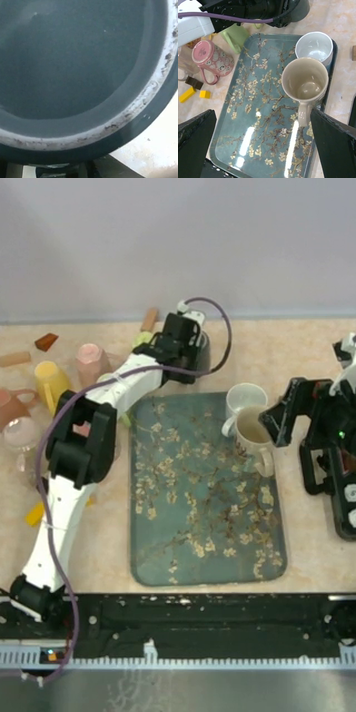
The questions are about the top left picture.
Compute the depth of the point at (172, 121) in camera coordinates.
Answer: Looks like 0.170 meters.
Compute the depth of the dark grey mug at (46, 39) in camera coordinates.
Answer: Looks like 0.082 meters.
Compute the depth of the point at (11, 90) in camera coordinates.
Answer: Looks like 0.081 meters.
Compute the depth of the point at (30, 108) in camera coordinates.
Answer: Looks like 0.082 meters.
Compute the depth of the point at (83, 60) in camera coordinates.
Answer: Looks like 0.083 meters.
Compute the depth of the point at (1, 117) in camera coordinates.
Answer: Looks like 0.079 meters.
